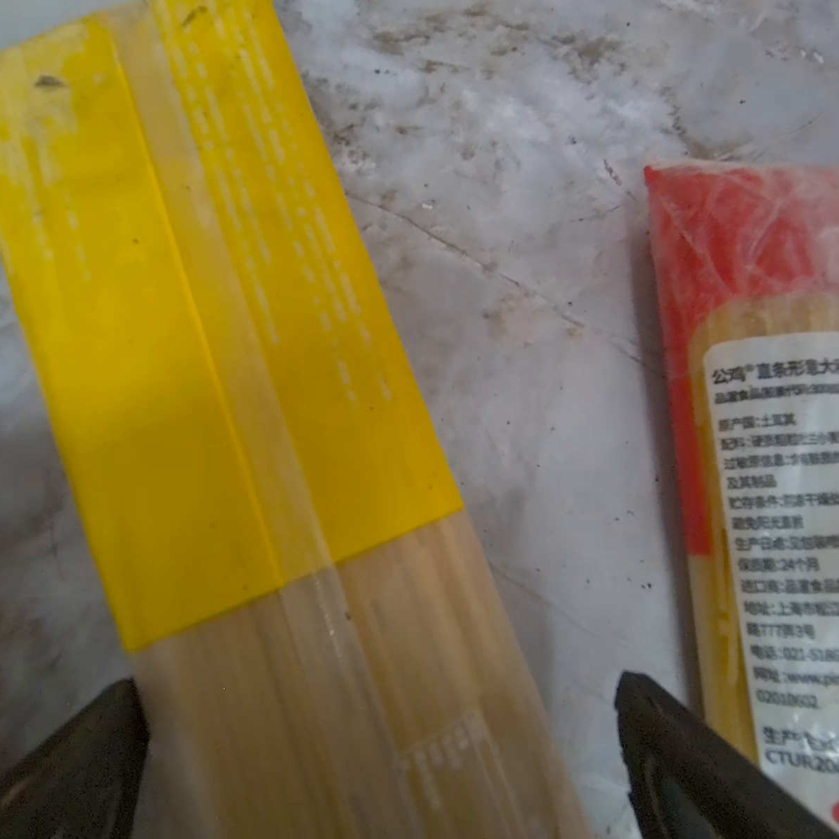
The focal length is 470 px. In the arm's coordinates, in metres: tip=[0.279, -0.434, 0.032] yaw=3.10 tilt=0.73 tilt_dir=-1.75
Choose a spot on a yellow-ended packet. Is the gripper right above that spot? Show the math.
Yellow-ended packet: at (230, 362)
Spot straight below the gripper: (380, 714)
Error right in the image ≈ -0.033 m
Error up in the image ≈ 0.065 m
Image right, in the arm's axes = (cos(yaw), sin(yaw)) = (cos(3.10), sin(3.10)) = (-0.999, 0.042)
Image up, in the arm's axes = (-sin(yaw), cos(yaw)) = (-0.042, -0.999)
Move = error right × image right + error up × image up = -0.033 × (-0.999, 0.042) + 0.065 × (-0.042, -0.999) = (0.030, -0.066) m
Goal = tip + move = (0.279, -0.434) + (0.030, -0.066) = (0.309, -0.500) m
Distance to move = √(0.030² + (-0.066)²) = 0.072 m
Lined up (within 0.02 m)? 0.072 ≥ 0.02, so no
